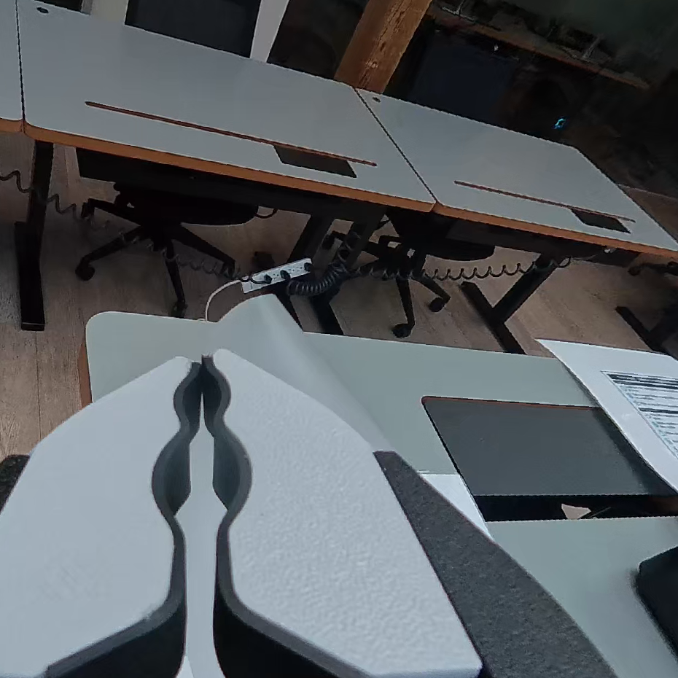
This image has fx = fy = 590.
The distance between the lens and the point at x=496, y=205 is 2.19m.
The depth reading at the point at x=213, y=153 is 1.58m.
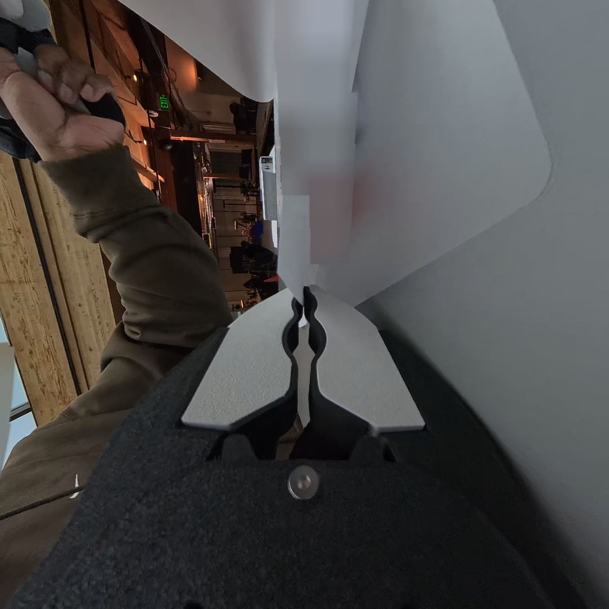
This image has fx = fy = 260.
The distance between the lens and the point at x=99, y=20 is 4.69m.
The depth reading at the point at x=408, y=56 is 0.10m.
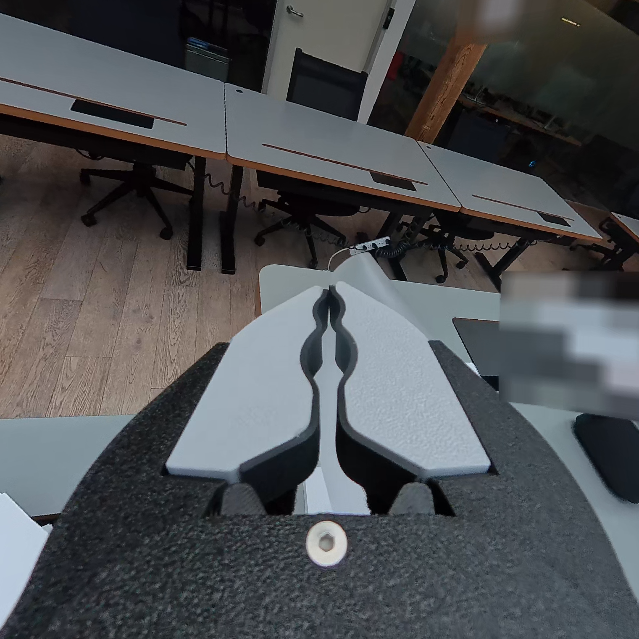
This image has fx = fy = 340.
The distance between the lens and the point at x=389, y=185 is 1.66m.
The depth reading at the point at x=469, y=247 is 3.10m.
